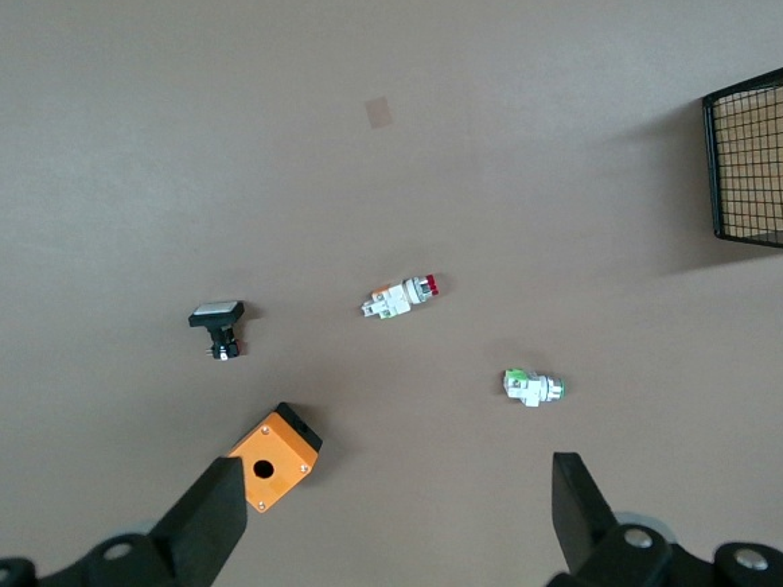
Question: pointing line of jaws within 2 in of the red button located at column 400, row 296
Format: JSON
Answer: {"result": true}

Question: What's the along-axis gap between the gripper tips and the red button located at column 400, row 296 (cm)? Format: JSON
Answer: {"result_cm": 39.1}

